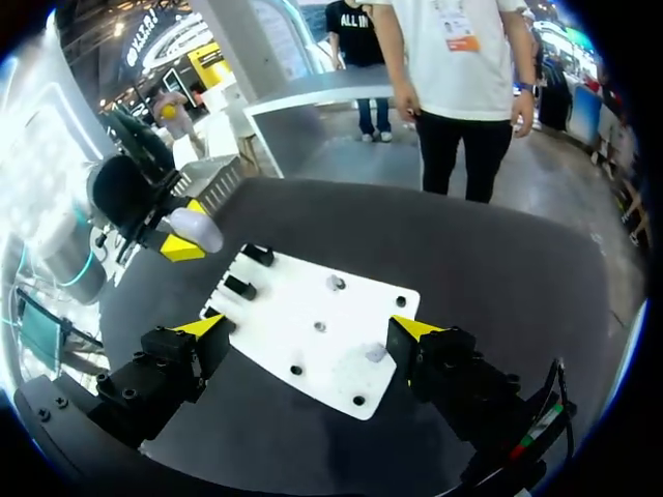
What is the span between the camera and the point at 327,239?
13.21 inches

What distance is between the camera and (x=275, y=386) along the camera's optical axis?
0.223 m

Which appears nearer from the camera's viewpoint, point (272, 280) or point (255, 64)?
point (272, 280)

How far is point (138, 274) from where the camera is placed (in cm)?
47.9

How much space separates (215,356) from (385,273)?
230 millimetres

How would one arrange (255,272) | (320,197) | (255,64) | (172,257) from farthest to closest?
(255,64), (320,197), (255,272), (172,257)

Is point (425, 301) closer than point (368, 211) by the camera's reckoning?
Yes

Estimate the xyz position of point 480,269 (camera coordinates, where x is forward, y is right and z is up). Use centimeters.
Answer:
(22.3, 20.4, -3.4)

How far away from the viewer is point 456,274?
0.233 metres

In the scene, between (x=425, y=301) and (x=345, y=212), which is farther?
(x=345, y=212)

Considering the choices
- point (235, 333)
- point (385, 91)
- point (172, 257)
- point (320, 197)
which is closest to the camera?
point (172, 257)

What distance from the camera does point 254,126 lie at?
1345mm

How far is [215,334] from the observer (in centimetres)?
8.6

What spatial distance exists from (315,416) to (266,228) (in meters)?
0.319

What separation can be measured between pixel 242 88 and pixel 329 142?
4.882 feet

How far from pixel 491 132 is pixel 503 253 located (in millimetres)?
468

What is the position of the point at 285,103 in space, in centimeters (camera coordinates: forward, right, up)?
(103.3, -18.8, 77.9)

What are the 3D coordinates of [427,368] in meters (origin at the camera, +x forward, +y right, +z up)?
(0.063, 0.039, -0.046)

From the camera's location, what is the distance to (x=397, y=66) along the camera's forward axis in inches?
17.64

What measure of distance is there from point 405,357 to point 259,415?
0.767 feet

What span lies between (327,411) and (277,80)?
317.2 centimetres

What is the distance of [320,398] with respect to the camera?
7.76 inches

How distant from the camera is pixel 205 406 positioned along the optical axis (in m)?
0.221
